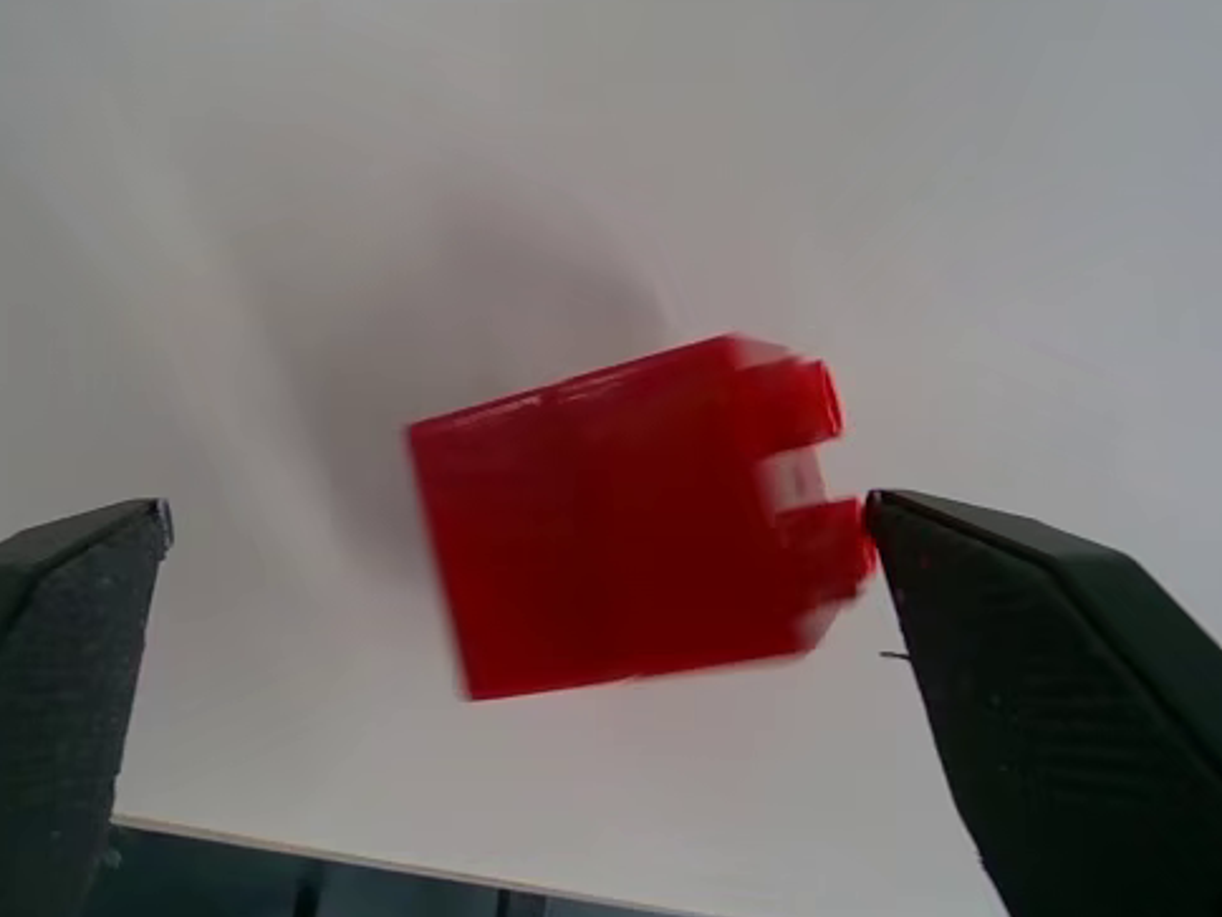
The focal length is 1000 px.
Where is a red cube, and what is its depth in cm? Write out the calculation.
Location: (629, 516)
Endpoints: (610, 370), (680, 668)
Span in pixels = √((680 - 610)² + (668 - 370)²) = 306 px
Physical span ≈ 3.2 cm
Depth = focal length × physical span / span in pixels = 1000 × 3.2 / 306 = 10.5 cm
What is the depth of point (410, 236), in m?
0.141
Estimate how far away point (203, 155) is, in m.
0.144
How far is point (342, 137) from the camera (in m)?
0.143
